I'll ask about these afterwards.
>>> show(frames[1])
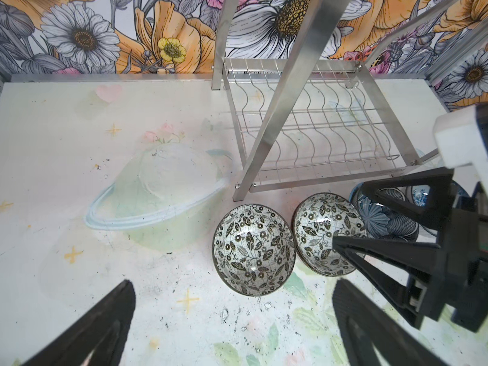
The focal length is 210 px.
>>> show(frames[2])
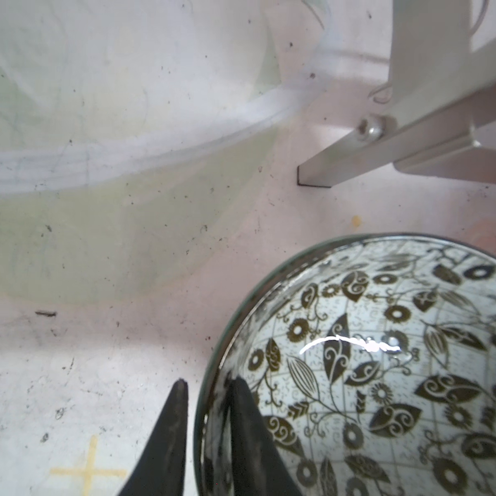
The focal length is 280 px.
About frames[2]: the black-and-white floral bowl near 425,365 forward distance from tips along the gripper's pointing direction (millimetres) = 17
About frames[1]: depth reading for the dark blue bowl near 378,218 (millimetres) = 398
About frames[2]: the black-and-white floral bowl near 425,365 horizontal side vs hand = right
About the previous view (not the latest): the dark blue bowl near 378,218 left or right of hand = right
